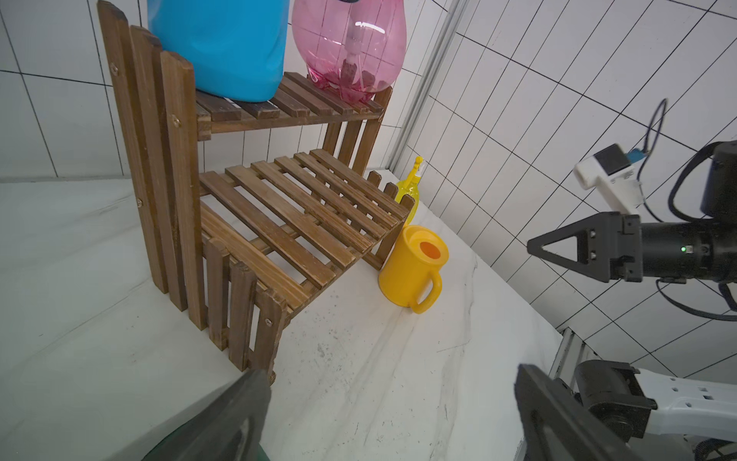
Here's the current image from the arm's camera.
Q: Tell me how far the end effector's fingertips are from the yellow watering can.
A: 34.0 cm
